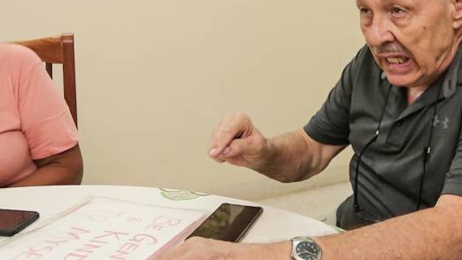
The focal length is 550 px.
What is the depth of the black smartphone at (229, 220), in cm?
99.5
